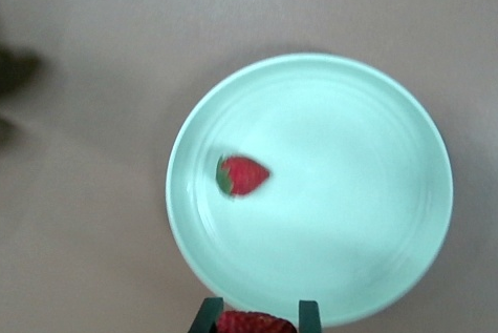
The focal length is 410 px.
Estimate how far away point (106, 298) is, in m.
0.348
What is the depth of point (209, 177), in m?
0.297
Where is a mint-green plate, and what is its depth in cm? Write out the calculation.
Pixel: (343, 227)
Endpoints: (171, 155), (449, 219)
Size in pixels = √((449 - 171)² + (219 - 155)²) = 285 px
True size ≈ 19.7 cm
Distance = focal length · true size / size in pixels = 410 · 19.7 / 285 = 28.3 cm
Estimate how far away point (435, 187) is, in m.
0.281
